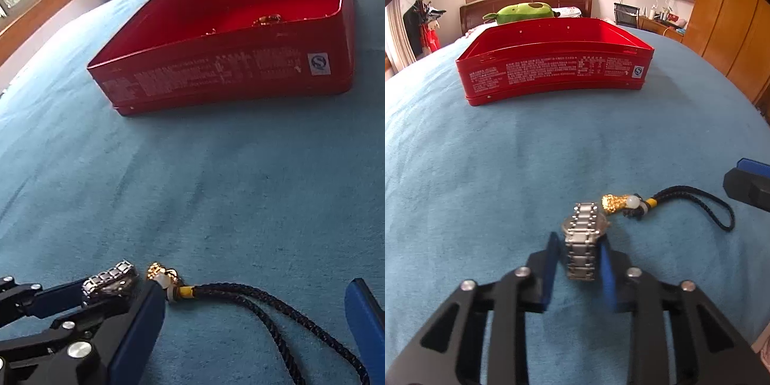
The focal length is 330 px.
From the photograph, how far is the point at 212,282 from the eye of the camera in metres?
0.189

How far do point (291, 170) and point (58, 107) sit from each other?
15.38 inches

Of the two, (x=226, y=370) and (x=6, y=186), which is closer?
(x=226, y=370)

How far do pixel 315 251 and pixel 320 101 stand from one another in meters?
0.126

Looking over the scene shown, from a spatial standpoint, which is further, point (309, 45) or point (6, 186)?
point (6, 186)

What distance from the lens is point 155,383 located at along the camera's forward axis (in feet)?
0.552

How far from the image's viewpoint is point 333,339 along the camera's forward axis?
13.7 centimetres

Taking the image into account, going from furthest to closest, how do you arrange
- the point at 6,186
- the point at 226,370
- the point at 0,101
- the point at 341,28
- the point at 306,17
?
the point at 0,101 > the point at 6,186 > the point at 306,17 > the point at 341,28 > the point at 226,370

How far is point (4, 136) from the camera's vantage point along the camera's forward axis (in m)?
0.532

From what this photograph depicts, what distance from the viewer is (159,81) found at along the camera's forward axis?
28.6 cm

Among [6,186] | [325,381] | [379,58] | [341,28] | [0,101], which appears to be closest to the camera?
[325,381]

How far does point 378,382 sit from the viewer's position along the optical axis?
6.3 centimetres

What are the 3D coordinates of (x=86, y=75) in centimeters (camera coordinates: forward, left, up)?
(48.9, 18.0, 18.7)

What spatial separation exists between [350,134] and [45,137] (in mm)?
384

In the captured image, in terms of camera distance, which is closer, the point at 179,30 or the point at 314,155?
the point at 314,155

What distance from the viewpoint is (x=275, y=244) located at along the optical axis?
0.604 feet

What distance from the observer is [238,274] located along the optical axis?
0.184 m

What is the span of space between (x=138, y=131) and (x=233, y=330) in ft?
0.697

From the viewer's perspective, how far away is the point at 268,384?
0.141m

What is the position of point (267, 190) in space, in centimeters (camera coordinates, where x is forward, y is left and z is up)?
(20.7, -4.9, 0.1)

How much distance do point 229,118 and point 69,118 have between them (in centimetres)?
25.5

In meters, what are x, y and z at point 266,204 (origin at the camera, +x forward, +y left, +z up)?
(0.202, -0.046, -0.007)

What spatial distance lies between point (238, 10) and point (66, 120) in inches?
10.94
